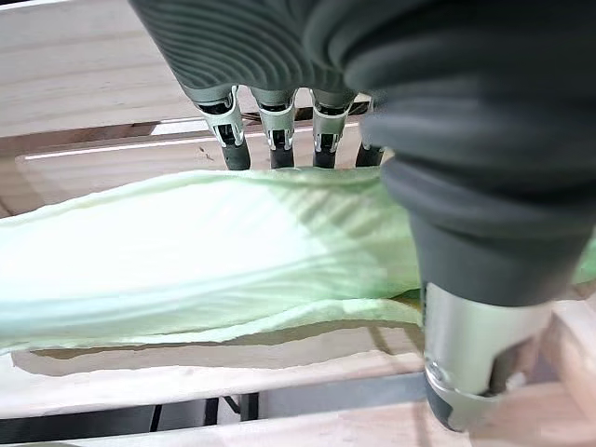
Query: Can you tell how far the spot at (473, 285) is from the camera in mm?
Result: 71 millimetres.
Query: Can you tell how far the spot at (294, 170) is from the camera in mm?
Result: 138 millimetres.
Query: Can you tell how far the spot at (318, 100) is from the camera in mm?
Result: 117 millimetres.
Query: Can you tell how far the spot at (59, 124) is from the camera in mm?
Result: 205 millimetres.
